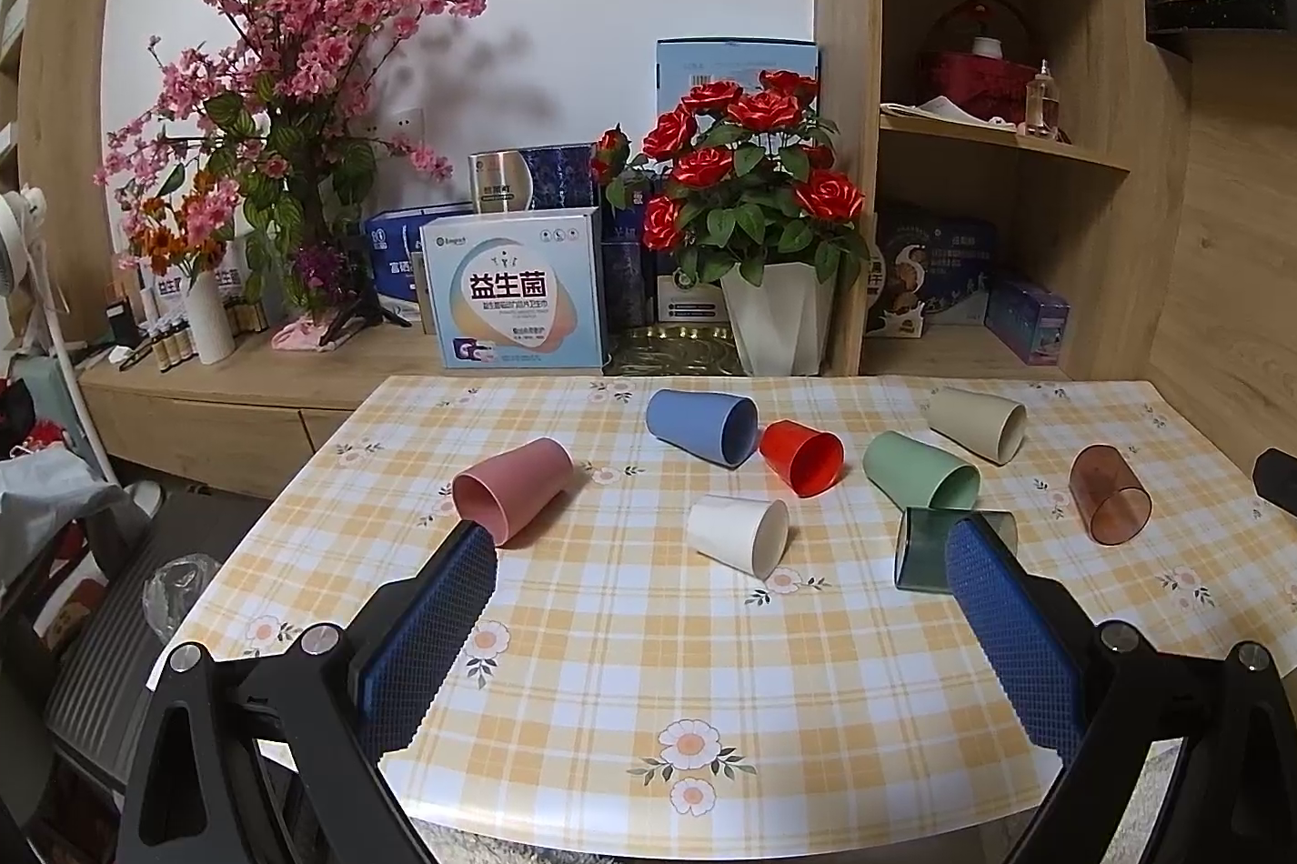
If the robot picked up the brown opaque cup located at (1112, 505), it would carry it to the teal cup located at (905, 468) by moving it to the left in the frame.
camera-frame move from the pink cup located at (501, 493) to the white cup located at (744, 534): 19.8 centimeters to the right, 2.1 centimeters down and 2.3 centimeters back
